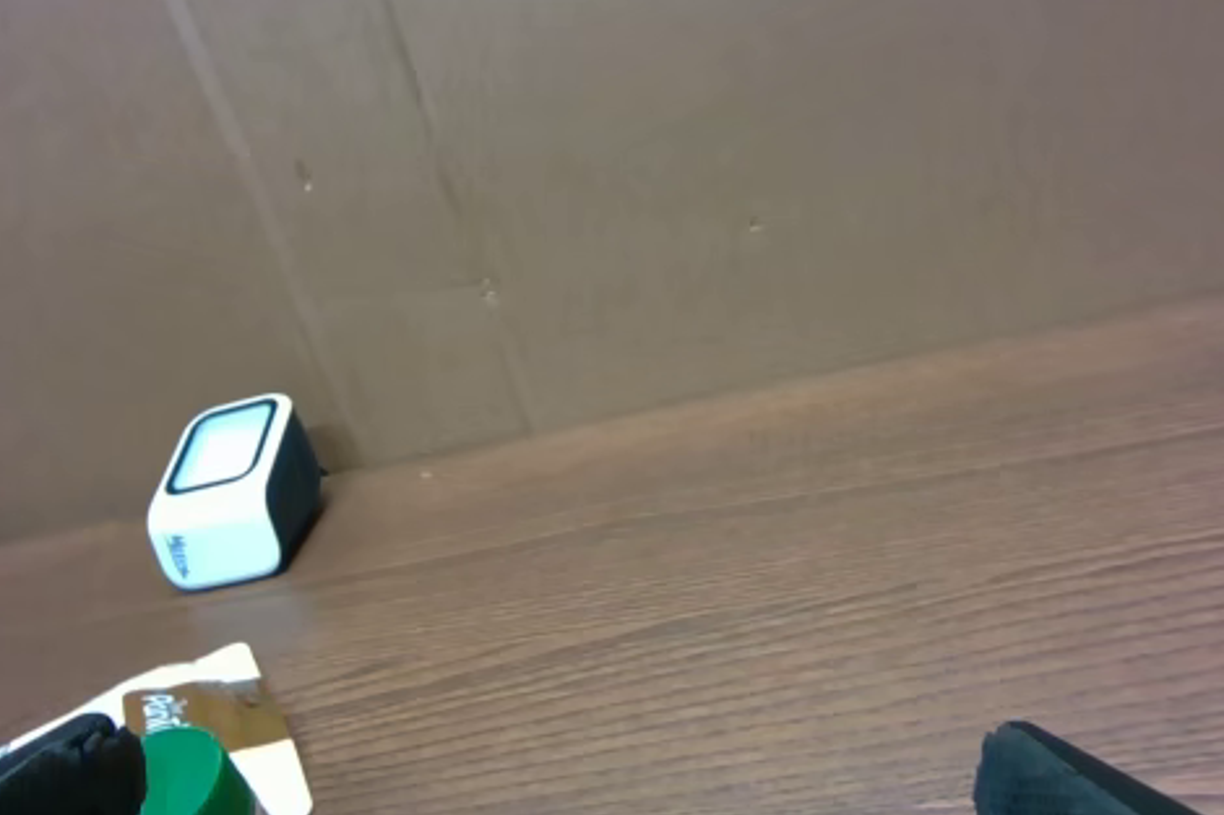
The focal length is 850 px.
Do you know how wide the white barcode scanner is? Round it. 12 cm
